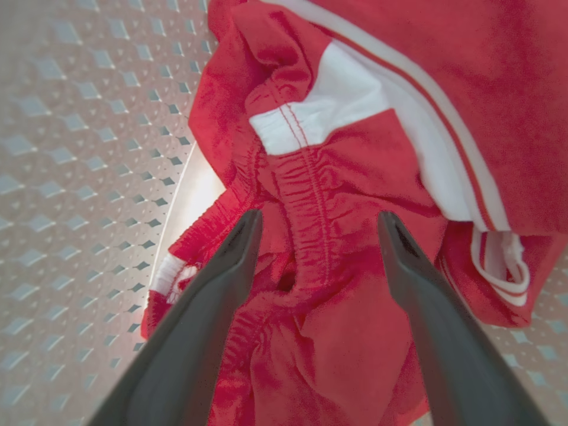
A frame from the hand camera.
Input: How far is the surface at (x=133, y=316) from the surface at (x=542, y=45)?
Output: approximately 19.5 cm
Input: Can you tell if the surface at (x=100, y=384) is more than 20 cm away from the camera?
Output: no
Input: Range to the surface at (x=133, y=316)?
Output: approximately 14.3 cm
Input: Tell me the distance from the viewpoint to the surface at (x=87, y=87).
Output: approximately 9.0 cm
Input: Say the depth of the surface at (x=542, y=45).
Output: approximately 8.1 cm
Input: Tell me the distance from the viewpoint to the surface at (x=418, y=287).
Output: approximately 7.2 cm
Input: From the viewpoint of this shot, is the surface at (x=23, y=160) under 5 cm away?
Output: no
Input: I want to know how far the surface at (x=87, y=87) is from the surface at (x=100, y=384).
Output: approximately 11.3 cm
